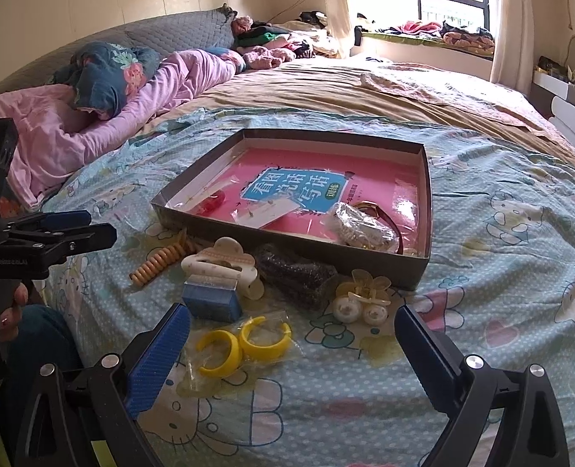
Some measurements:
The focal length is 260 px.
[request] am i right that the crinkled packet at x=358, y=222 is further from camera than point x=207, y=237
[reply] no
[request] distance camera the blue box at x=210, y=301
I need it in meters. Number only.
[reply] 0.182
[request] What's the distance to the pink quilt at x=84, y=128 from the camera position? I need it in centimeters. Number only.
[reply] 53.5
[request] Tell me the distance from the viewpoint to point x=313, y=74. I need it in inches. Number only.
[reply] 41.3
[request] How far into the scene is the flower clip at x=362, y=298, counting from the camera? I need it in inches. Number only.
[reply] 7.1
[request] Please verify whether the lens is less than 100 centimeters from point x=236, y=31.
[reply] no
